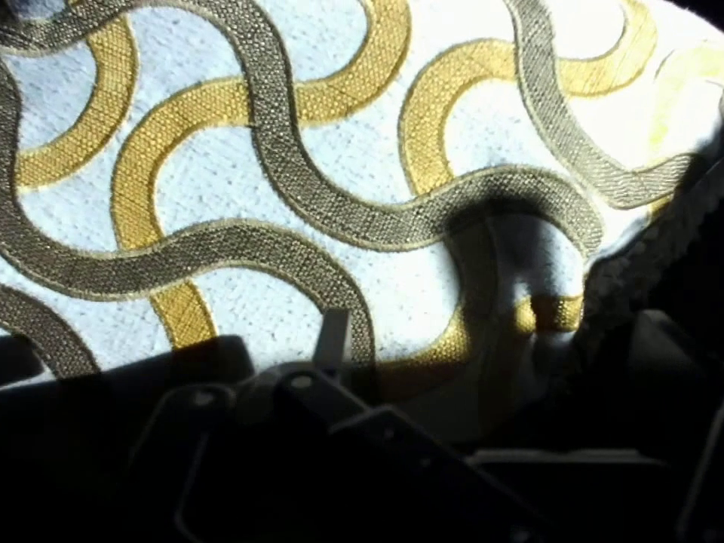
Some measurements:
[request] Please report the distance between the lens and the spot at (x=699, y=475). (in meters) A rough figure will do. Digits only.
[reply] 0.08
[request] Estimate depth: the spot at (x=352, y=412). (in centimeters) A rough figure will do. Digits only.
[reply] 10
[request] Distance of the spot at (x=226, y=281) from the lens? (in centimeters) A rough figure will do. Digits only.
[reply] 16
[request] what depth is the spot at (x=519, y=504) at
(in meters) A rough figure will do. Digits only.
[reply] 0.07
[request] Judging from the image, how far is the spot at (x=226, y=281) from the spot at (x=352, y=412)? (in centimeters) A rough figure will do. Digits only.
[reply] 8
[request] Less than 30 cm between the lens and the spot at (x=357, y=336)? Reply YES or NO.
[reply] YES
